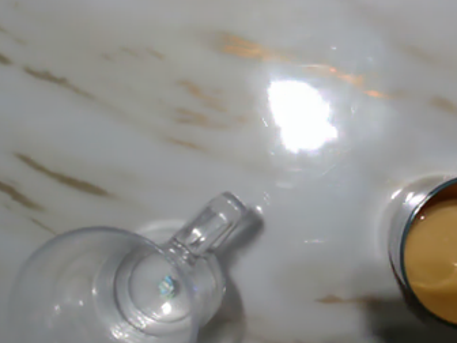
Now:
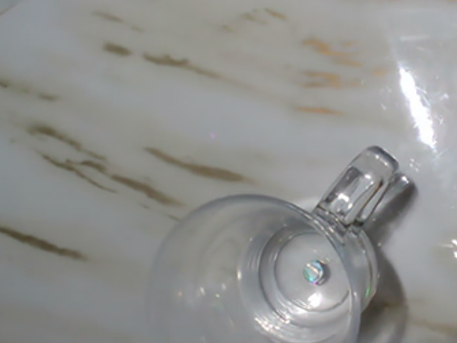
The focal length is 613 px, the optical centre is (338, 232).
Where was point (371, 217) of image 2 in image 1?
[223, 244]
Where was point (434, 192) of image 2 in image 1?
[279, 228]
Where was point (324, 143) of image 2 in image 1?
[188, 174]
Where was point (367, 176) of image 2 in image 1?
[221, 215]
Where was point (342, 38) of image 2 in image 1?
[213, 86]
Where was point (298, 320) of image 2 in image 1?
[147, 329]
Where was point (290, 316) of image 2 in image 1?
[140, 325]
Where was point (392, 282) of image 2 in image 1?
[235, 301]
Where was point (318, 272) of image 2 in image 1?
[169, 287]
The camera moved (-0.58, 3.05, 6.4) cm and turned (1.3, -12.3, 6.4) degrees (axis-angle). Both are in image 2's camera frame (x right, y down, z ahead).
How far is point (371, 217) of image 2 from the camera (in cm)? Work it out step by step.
In image 1: (223, 244)
Lens distortion: small
Corrected for the turn = (223, 244) rotated by (-1.3, 12.3, -6.4) degrees = (358, 263)
Disparity in y = 263 - 217 = 46 px
Pixels from centre = 263 - 232 = 31 px
Depth = (focal length · move down - pixels from centre · move ahead) / disparity = (613 · 3.05 - 31 · 6.4) / 46 = (1869.65 - 198.4) / 46 = 1671.25 / 46 = 36.3 cm
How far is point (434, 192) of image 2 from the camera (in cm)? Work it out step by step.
In image 1: (279, 228)
Lens distortion: small
Corrected for the turn = (279, 228) rotated by (-1.3, 12.3, -6.4) degrees = (412, 241)
Disparity in y = 241 - 192 = 49 px
Pixels from centre = 241 - 232 = 9 px
Depth = (focal length · move down - pixels from centre · move ahead) / disparity = (613 · 3.05 - 9 · 6.4) / 49 = (1869.65 - 57.6) / 49 = 1812.05 / 49 = 37.0 cm
